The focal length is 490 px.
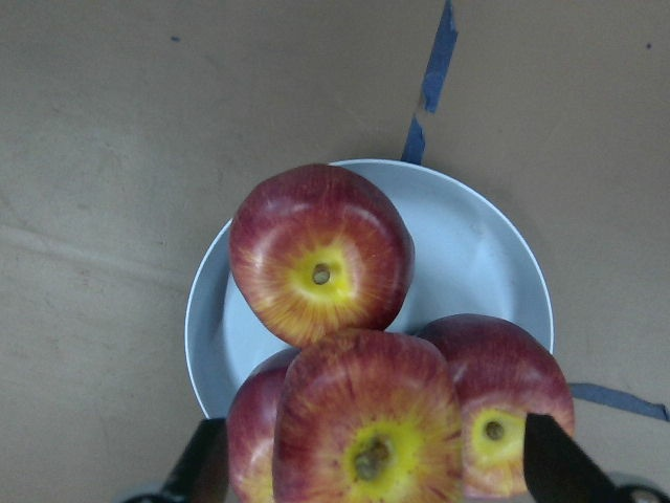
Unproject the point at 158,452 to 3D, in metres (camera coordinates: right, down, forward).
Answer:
(-0.103, 0.115, 0.280)

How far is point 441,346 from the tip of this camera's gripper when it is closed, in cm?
5.8

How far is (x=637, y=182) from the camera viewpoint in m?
0.24

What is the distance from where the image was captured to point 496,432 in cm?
19.5

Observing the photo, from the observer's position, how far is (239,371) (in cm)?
26.3

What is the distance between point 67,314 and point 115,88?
0.12m

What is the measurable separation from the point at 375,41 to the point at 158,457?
10.08 inches

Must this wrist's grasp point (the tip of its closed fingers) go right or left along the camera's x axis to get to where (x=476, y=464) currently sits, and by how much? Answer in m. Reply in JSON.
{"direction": "right", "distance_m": 0.044}

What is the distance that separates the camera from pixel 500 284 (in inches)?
9.89

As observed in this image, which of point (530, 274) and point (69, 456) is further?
point (69, 456)

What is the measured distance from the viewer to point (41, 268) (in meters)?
0.26

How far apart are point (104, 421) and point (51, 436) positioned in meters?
0.03

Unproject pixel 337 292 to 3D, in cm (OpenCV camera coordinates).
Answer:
(0.1, 1.5, 18.6)

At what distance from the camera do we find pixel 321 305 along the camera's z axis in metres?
0.19

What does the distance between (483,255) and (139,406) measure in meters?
0.21

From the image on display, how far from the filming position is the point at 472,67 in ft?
0.77

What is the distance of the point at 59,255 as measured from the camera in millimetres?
259

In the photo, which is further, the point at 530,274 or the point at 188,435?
the point at 188,435

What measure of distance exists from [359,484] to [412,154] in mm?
160

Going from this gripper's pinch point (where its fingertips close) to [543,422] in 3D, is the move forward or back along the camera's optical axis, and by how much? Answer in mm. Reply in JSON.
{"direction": "back", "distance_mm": 24}

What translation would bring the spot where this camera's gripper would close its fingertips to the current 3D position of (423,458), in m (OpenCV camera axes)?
(0.012, 0.000, -0.023)

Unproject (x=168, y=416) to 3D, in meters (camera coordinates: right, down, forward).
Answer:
(-0.096, 0.093, 0.276)

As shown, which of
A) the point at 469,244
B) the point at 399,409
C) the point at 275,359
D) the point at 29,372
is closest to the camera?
the point at 399,409

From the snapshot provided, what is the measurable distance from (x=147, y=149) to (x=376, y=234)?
13.7cm

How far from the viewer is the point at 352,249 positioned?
182mm

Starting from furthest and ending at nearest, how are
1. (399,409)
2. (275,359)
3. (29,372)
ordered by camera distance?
(29,372), (275,359), (399,409)
